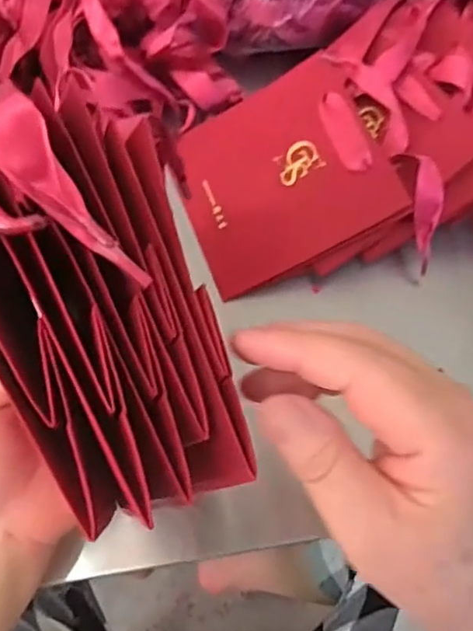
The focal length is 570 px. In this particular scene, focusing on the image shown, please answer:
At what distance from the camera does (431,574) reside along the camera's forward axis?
18.3 cm

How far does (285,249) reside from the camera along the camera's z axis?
0.393 metres

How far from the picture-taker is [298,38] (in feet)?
1.479

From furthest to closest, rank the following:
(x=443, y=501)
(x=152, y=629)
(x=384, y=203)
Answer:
1. (x=152, y=629)
2. (x=384, y=203)
3. (x=443, y=501)

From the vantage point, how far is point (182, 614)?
1.024 metres

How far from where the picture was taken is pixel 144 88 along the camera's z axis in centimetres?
43.5

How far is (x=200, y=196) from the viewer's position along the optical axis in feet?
1.381

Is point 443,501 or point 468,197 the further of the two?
point 468,197

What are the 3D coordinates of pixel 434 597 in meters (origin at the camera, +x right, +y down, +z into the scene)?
(0.063, 0.089, 0.184)

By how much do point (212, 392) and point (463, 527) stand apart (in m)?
0.090

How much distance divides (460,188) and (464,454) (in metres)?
0.259

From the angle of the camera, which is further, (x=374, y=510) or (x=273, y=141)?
(x=273, y=141)

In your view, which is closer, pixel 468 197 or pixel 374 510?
pixel 374 510

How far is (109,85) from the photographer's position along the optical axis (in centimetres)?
41.8

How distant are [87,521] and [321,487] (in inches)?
2.94

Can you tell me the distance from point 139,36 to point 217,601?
93.8 centimetres

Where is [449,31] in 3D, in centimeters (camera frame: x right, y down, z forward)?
(15.0, -20.0, 40.6)

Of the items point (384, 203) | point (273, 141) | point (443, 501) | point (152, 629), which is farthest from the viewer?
point (152, 629)

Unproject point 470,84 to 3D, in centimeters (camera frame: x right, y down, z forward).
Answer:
(15.6, -15.4, 38.4)

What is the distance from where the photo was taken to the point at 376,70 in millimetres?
395

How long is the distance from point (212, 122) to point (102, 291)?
28.4 centimetres

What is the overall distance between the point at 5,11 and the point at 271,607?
3.231ft

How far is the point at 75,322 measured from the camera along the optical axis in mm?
182
